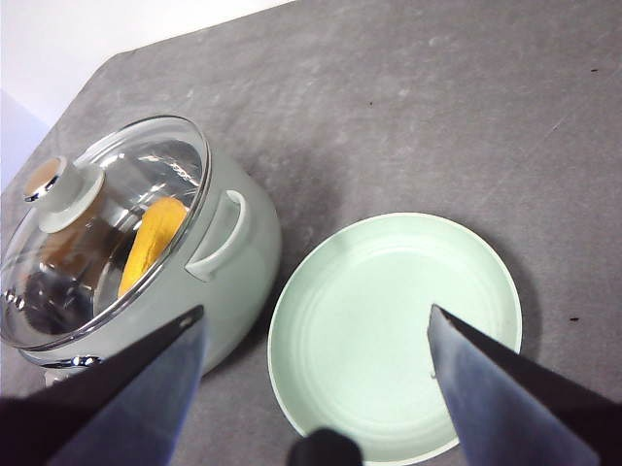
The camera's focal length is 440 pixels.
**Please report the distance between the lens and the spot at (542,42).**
17.7 inches.

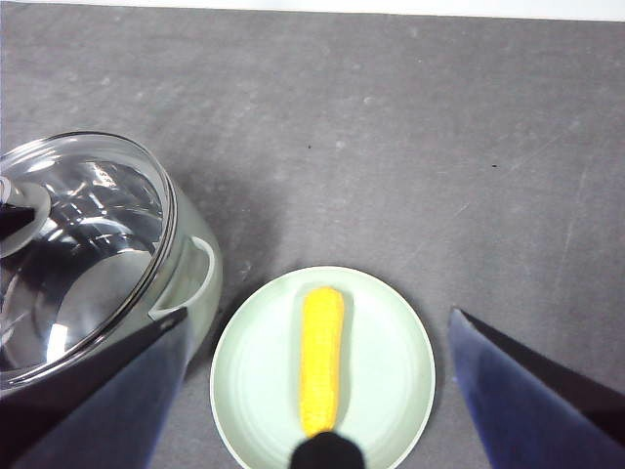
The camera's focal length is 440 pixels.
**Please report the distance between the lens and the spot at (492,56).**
24.0 inches.

